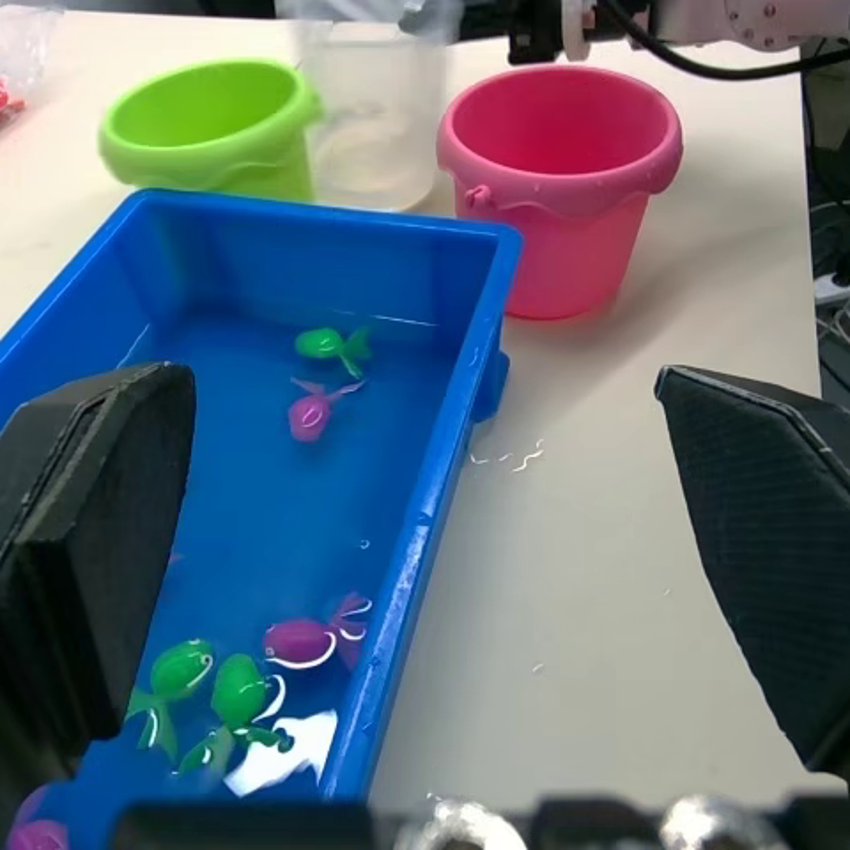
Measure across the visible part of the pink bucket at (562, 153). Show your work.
Actual size ~ 12.1 cm
Edge pixels: (533, 67), (612, 296)
Apparent size = sqrt((612 - 533)**2 + (296 - 67)**2) = 242 px
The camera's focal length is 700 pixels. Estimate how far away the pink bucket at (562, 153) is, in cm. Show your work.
Depth = focal length * actual size / apparent size = 700 * 12.1 / 242 = 35.0 cm
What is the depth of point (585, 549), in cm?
27.3
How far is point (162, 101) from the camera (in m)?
0.389
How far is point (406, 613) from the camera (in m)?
0.195
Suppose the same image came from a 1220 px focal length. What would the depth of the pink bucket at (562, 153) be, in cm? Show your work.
Depth = focal length * actual size / apparent size = 1220 * 12.1 / 242 = 61.0 cm
